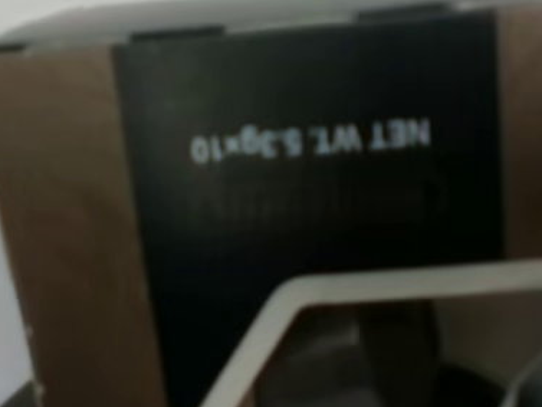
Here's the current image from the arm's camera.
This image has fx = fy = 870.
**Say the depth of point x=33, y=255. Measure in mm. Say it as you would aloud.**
Seventy-four millimetres

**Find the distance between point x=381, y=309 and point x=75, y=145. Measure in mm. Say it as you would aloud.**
Twenty-nine millimetres

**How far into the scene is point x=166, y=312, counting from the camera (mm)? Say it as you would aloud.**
Seventy-five millimetres

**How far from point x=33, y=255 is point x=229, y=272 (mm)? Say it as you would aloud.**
Seventeen millimetres

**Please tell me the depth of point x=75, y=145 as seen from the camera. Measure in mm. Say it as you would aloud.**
Seventy millimetres

